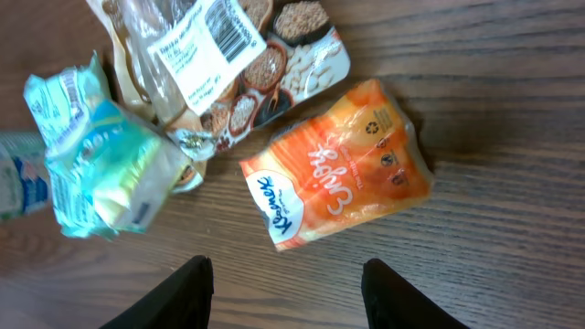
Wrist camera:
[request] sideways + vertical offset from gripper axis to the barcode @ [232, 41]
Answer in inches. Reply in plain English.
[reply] You'd move 0.9in left and 2.6in up.
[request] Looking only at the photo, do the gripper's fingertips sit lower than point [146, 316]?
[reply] No.
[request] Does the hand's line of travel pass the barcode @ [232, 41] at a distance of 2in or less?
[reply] No
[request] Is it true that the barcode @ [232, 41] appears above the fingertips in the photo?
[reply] Yes.
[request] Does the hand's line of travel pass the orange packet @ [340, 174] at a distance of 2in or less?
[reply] Yes
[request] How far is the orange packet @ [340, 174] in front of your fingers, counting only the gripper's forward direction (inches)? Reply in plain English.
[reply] Approx. 1.3in.
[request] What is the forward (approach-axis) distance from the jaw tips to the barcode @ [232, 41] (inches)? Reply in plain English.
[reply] Roughly 2.1in.
